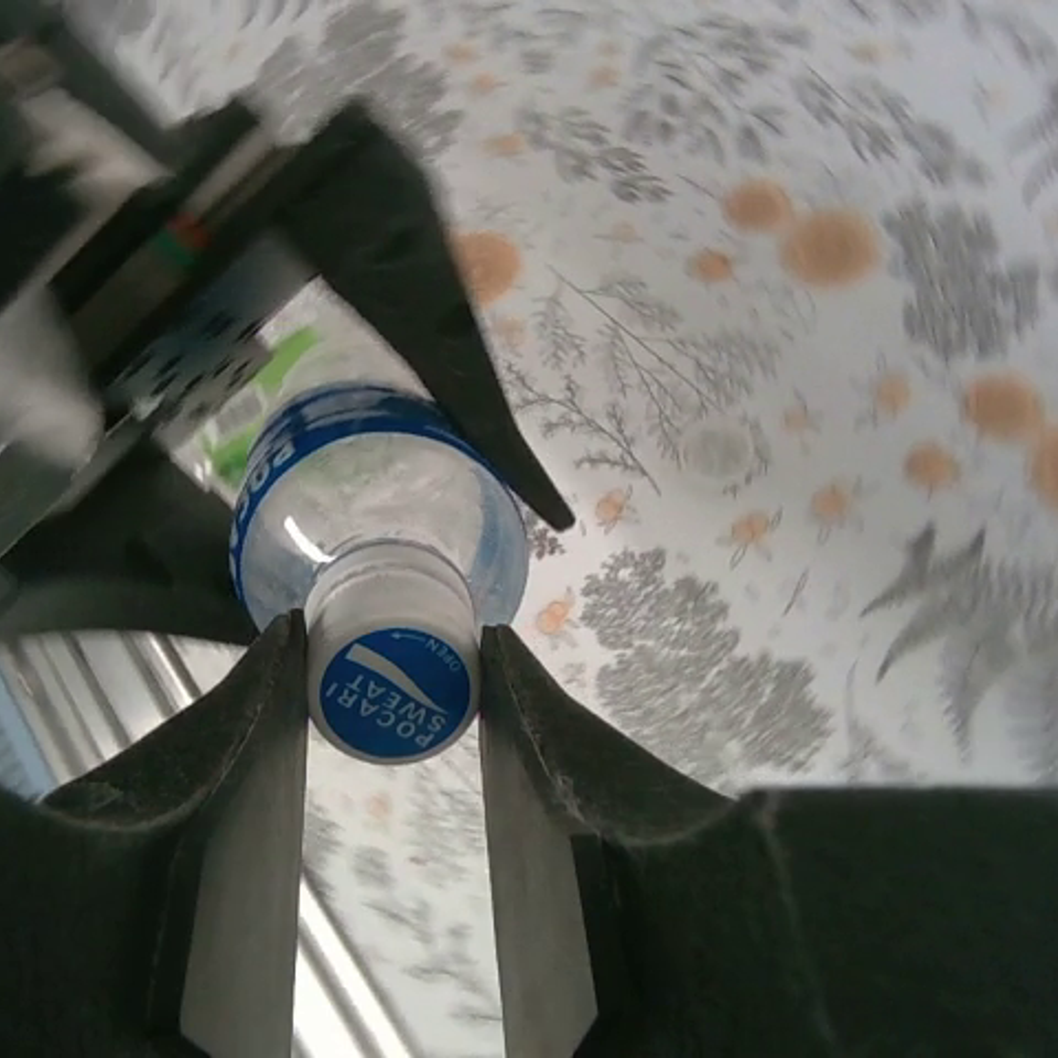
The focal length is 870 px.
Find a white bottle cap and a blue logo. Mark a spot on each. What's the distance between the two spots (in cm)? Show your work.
White bottle cap: at (393, 633), depth: about 13.5 cm
Blue logo: at (393, 693), depth: about 13.8 cm
Gap in the image plane: about 1.0 cm
Depth gap = 13.8 - 13.5 = 0.3 cm
Total distance = sqrt(gap in the image plane^2 + depth gap^2) = sqrt(1.0^2 + 0.3^2) = 1.0 cm
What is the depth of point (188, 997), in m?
0.061
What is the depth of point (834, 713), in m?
0.359
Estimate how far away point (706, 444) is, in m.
0.404
